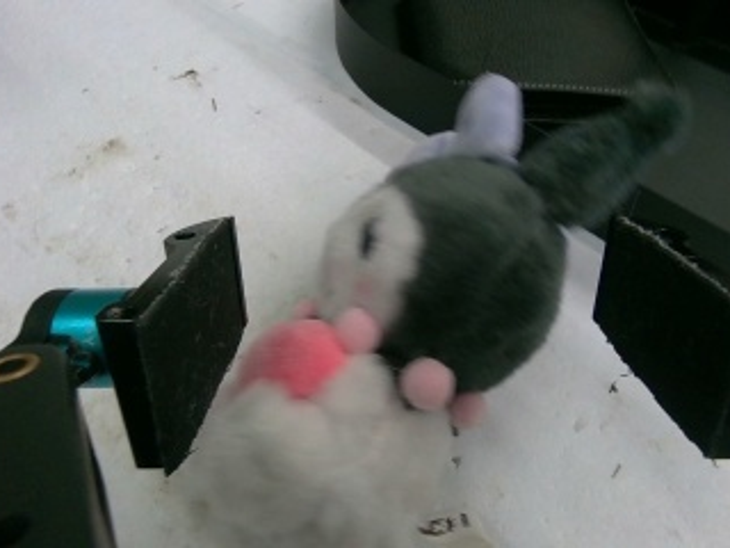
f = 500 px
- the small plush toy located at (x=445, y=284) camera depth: 10 centimeters
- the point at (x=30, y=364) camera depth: 7 centimeters
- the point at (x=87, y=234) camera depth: 17 centimeters
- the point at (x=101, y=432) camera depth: 14 centimeters
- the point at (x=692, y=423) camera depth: 8 centimeters
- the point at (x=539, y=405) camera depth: 14 centimeters
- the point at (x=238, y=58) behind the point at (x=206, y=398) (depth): 14 centimeters
